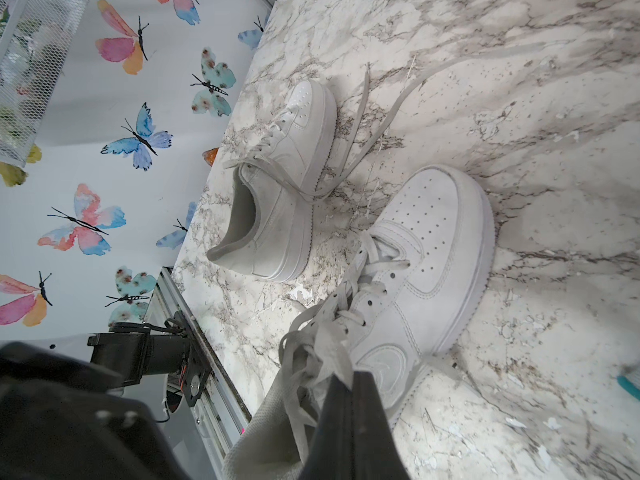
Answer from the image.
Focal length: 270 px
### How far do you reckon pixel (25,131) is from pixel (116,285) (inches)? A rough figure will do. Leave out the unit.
15

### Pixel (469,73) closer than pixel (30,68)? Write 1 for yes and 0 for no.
1

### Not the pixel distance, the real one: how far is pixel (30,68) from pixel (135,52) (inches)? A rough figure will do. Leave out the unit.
10

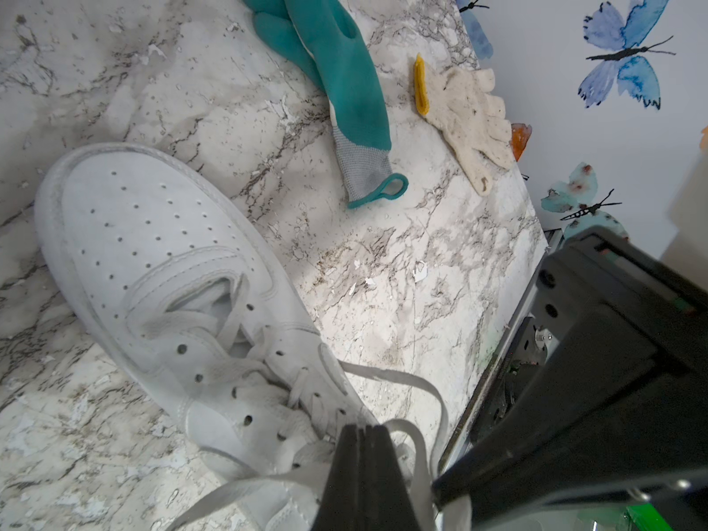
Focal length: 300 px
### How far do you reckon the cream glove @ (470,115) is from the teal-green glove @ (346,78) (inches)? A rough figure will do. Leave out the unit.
9

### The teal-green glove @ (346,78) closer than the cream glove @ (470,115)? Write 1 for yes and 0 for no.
1

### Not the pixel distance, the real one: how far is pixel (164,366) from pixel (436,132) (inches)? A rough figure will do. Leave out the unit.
14

